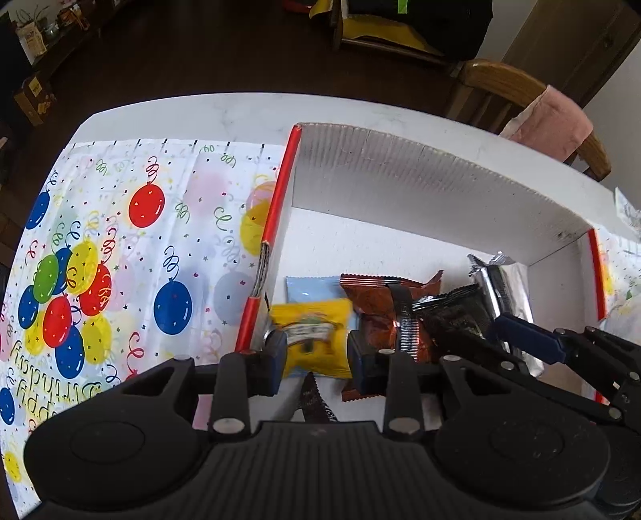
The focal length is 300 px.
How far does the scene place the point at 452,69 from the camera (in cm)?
142.6

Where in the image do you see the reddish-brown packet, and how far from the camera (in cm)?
(383, 307), 20.3 cm

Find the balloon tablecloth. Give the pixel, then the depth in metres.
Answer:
[119, 248], 0.242 metres

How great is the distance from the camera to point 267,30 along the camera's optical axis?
149.2 cm

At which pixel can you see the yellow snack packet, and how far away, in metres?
[310, 337], 0.193 metres

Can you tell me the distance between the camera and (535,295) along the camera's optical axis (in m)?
0.262

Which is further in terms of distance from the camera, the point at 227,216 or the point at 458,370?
the point at 227,216

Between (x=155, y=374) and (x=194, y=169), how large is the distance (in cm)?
24.9

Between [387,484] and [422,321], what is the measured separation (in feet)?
0.526

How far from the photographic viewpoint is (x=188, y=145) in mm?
287

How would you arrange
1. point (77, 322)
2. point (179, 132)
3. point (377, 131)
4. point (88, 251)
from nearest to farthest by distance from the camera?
point (377, 131) < point (77, 322) < point (88, 251) < point (179, 132)

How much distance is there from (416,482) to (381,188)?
0.212 m

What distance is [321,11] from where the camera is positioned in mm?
1230

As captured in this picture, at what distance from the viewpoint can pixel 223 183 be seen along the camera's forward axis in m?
0.274

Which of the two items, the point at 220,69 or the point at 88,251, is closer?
the point at 88,251

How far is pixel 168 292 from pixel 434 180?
23.3 centimetres

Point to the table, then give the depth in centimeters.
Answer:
(224,115), 30.5 centimeters

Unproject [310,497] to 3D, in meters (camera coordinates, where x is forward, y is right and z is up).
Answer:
(0.041, -0.001, -0.040)

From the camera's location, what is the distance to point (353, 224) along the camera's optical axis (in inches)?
10.75

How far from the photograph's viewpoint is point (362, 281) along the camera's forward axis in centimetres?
21.9

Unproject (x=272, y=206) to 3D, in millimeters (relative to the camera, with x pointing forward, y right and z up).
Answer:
(156, -24, 32)
